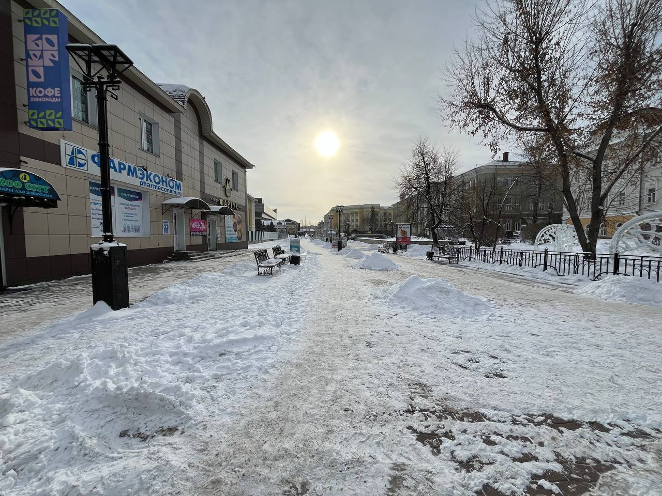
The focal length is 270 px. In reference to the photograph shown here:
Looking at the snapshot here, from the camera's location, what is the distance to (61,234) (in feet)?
32.7

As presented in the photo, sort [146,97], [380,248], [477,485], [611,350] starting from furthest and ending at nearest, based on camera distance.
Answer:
[380,248] > [146,97] > [611,350] > [477,485]

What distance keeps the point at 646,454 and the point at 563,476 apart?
2.85 ft

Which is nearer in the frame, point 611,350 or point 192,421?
point 192,421

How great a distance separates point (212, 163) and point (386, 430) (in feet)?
81.6

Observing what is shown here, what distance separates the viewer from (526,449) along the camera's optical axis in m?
2.26

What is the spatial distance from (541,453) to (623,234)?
15408 millimetres

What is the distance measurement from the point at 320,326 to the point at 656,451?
4274mm

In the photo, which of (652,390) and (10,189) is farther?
(10,189)

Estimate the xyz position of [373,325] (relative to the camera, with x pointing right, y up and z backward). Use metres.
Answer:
(0.85, -1.57, -5.40)

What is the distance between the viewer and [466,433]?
2.44m

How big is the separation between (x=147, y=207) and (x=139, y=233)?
1509mm

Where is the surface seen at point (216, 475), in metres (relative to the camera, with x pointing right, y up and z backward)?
(-0.85, -1.70, -2.01)

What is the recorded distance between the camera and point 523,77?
13.1 metres

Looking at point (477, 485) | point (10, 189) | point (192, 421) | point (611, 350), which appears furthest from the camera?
point (10, 189)

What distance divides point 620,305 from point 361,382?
8444 mm

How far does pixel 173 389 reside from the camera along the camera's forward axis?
2998 millimetres

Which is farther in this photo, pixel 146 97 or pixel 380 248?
pixel 380 248

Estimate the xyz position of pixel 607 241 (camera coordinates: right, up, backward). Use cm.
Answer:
(3106, 73, -3008)

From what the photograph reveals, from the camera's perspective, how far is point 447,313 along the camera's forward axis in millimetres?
6156

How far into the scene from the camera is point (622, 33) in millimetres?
12203

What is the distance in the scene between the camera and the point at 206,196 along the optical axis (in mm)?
21781

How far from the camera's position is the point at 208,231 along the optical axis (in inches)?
881
